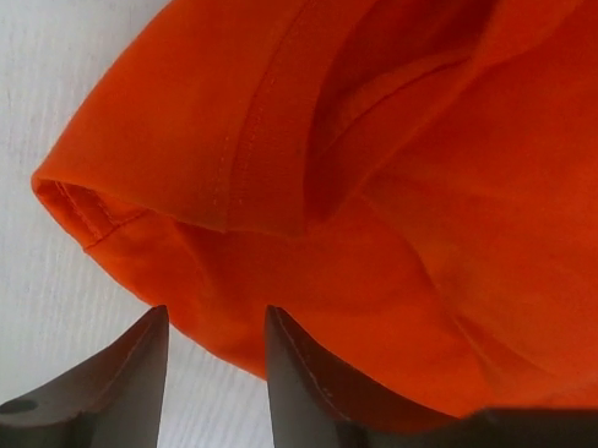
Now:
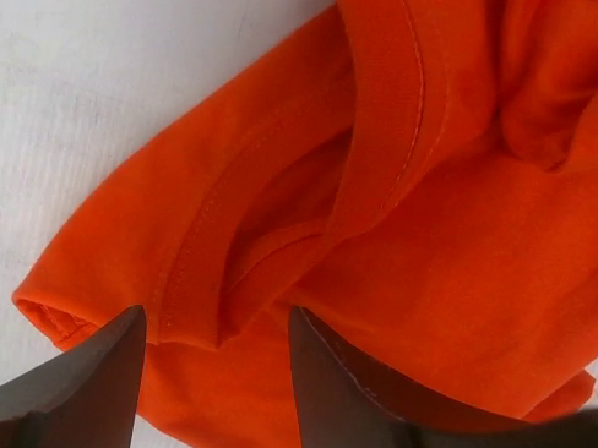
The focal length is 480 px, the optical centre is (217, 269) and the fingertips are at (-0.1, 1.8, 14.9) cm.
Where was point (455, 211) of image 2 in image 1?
out of view
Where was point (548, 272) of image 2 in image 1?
out of view
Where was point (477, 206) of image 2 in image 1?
out of view
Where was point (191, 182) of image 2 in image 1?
[259, 18]
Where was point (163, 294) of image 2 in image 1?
[231, 163]
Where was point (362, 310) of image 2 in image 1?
[502, 172]
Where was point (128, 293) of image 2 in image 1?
[184, 163]
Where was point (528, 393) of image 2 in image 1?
out of view
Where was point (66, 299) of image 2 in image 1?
[100, 180]
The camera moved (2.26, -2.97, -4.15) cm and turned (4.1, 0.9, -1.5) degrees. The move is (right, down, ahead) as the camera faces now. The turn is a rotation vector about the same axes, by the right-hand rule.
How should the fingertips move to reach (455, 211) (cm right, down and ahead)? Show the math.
Same point in image 1: out of view, so can't triangulate
Estimated depth ≈ 16.0 cm
Right of the camera = (x − centre x) × depth ÷ focal length = (455 − 217) × 16.0 ÷ 480 = 7.9 cm
Down from the camera = (y − centre y) × depth ÷ focal length = (211 − 269) × 16.0 ÷ 480 = -1.9 cm
From the fingertips = (right, down, depth) − fingertips = (7.9, -1.9, 16.0) − (-0.1, 1.8, 14.9) = (8.0, -3.7, 1.1) cm
Between the fingers? no
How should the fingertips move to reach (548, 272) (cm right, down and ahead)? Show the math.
Same point in image 1: out of view, so can't triangulate
Estimated depth ≈ 15.4 cm
Right of the camera ≈ 10.8 cm
Down from the camera ≈ 0.1 cm
From the fingertips = (right, down, depth) − fingertips = (10.8, 0.1, 15.4) − (-0.1, 1.8, 14.9) = (10.9, -1.7, 0.5) cm
Between the fingers? no
